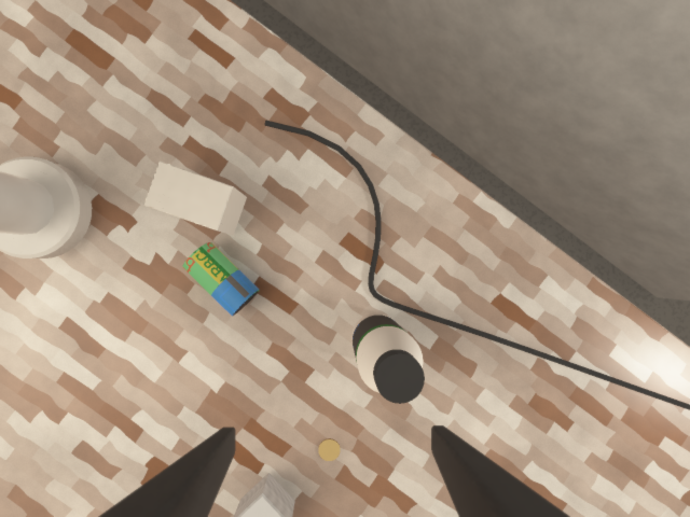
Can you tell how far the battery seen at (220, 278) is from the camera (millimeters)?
333

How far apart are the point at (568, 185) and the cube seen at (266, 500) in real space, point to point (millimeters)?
918

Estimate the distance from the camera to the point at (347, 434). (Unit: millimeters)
367

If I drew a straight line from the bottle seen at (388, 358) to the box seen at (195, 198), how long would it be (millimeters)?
198

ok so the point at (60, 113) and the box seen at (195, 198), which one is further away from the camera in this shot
point at (60, 113)

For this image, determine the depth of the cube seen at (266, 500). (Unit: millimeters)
329

